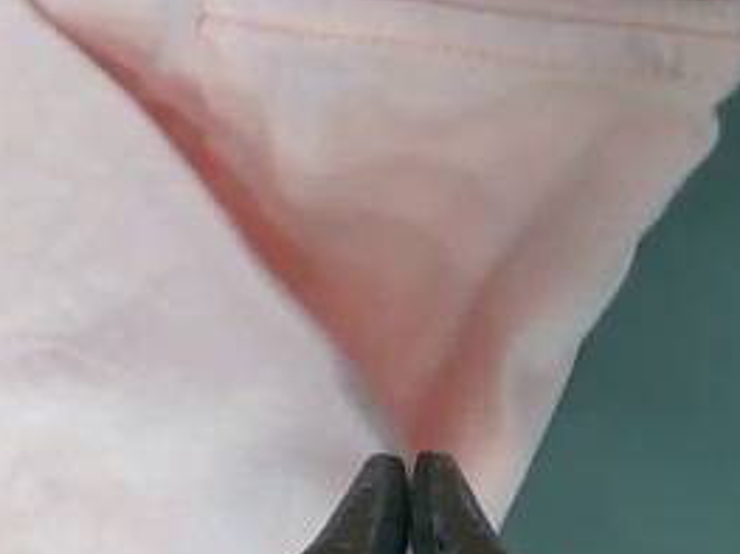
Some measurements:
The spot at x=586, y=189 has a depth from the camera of 16.1 centimeters.
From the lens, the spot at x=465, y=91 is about 16.1 centimeters away.
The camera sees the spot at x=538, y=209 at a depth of 16.7 centimeters.
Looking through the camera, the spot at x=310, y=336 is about 18.9 centimeters away.
